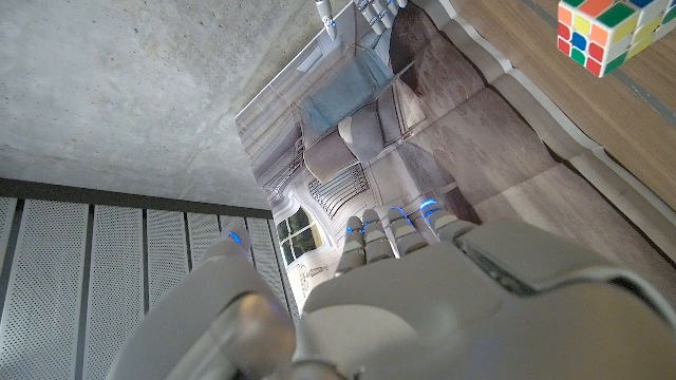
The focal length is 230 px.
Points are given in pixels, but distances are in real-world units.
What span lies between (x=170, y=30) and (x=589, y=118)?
3.624 feet

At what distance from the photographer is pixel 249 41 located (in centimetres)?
86.9

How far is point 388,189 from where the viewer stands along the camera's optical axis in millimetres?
587

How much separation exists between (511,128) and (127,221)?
1.587 m

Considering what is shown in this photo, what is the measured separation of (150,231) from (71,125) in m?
0.533

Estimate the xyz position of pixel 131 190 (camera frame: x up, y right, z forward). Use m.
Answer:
(0.055, -1.086, 1.223)

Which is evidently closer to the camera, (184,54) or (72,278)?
(184,54)

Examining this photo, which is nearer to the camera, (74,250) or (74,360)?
(74,360)

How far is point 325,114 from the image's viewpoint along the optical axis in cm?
85.3

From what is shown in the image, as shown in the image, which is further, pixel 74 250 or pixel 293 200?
pixel 74 250

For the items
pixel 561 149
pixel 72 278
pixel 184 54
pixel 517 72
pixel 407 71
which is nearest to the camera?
pixel 561 149

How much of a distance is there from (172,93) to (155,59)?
12.8cm

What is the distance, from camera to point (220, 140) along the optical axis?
3.907 feet

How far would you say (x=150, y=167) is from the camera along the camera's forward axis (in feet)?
3.824

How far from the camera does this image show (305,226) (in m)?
0.864

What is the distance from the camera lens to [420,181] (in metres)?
0.548

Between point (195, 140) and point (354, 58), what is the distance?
0.834 metres

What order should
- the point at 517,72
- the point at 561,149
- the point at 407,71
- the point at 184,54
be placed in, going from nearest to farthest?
the point at 561,149 < the point at 517,72 < the point at 407,71 < the point at 184,54

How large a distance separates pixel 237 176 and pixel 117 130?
0.581 m

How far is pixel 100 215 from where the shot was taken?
1099 millimetres

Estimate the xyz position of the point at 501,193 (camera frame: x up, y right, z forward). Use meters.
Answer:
(0.014, 0.310, 0.447)

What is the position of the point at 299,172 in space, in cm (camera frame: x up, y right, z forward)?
(9.4, -13.8, 81.5)

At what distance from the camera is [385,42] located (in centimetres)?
75.7
